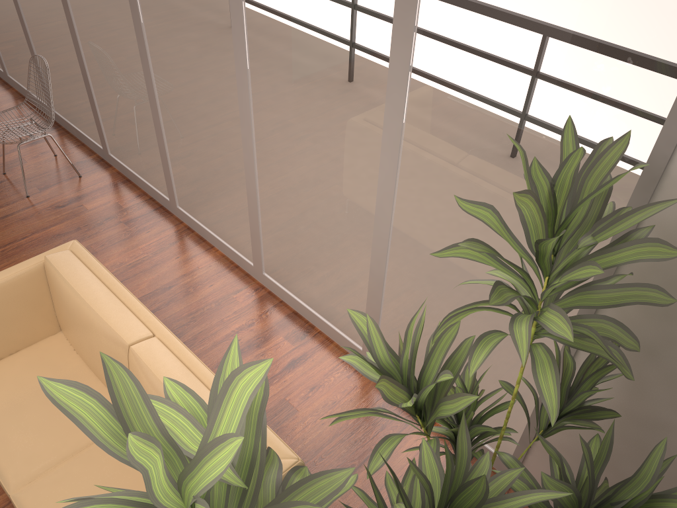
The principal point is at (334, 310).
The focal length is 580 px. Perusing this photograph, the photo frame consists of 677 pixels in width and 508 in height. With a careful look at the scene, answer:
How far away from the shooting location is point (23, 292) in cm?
288

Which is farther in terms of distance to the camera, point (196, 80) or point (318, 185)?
point (196, 80)

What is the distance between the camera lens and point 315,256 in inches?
130

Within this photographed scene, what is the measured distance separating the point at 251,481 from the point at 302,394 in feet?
7.10

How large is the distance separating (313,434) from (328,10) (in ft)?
6.71

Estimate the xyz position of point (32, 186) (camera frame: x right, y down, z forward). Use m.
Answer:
(-2.46, -1.01, 4.74)

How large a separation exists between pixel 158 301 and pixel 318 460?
1582 mm

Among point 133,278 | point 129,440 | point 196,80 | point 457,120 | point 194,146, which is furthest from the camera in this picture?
point 133,278

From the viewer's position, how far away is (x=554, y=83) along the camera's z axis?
71.4 inches

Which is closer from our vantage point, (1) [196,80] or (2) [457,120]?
(2) [457,120]

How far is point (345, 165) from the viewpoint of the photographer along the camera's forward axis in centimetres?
273

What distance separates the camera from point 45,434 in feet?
8.60

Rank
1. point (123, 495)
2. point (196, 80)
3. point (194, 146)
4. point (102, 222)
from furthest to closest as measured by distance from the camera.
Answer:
point (102, 222), point (194, 146), point (196, 80), point (123, 495)

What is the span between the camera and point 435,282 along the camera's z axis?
2670 mm

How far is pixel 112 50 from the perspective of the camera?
393 cm

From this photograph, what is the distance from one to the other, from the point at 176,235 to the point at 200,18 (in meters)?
1.70

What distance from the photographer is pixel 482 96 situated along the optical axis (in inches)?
79.6

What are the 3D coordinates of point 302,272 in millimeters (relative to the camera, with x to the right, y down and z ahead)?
(-191, -227, 3507)

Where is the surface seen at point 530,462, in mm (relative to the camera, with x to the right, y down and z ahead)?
(942, 726, 2803)

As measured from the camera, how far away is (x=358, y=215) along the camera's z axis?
2.85 metres

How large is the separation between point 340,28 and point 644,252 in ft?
5.01

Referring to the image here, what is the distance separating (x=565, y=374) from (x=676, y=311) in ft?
1.42
